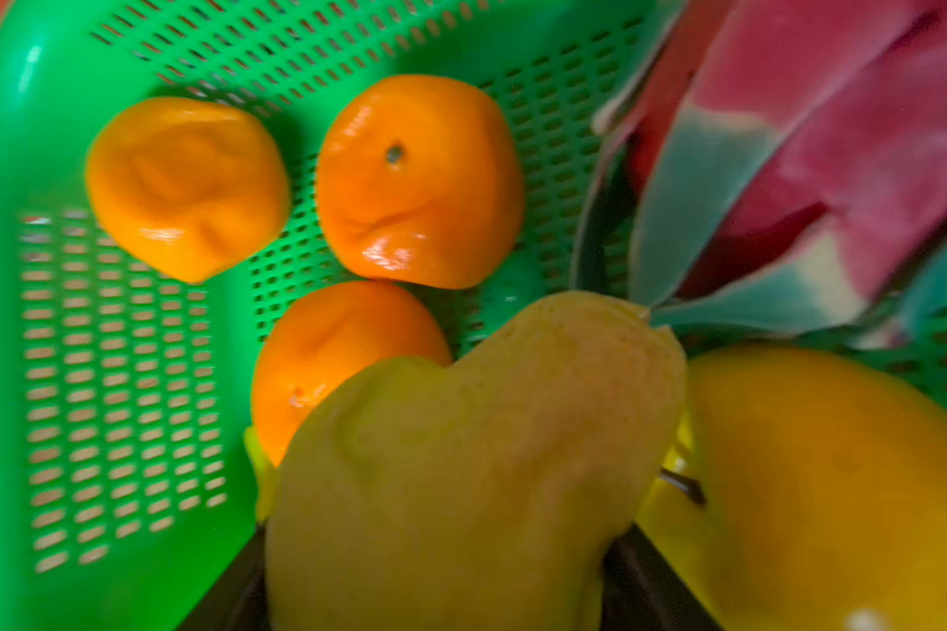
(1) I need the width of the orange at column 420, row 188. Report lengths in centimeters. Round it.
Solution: 7 centimeters.
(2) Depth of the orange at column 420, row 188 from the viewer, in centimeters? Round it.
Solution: 14 centimeters.
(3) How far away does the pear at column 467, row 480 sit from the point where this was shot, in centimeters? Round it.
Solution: 7 centimeters.
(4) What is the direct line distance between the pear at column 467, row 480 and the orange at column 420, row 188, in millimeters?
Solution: 90 millimeters.
